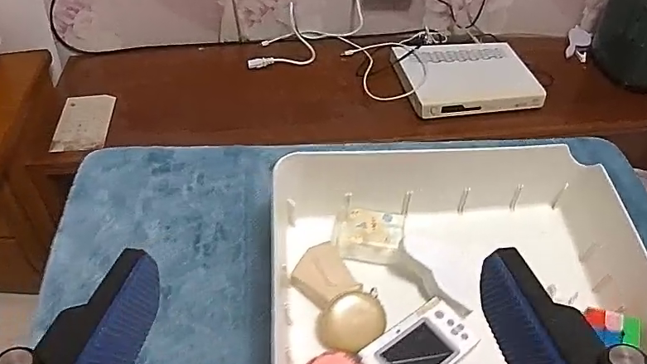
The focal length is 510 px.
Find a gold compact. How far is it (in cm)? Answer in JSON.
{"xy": [352, 319], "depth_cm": 37.6}
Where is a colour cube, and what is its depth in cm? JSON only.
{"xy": [615, 327], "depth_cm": 32.9}
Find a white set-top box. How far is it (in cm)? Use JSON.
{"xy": [470, 82], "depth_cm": 107.9}
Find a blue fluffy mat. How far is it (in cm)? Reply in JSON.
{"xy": [181, 215], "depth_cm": 47.2}
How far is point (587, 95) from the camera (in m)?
1.14
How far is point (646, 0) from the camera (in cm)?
102.8
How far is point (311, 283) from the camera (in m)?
0.40
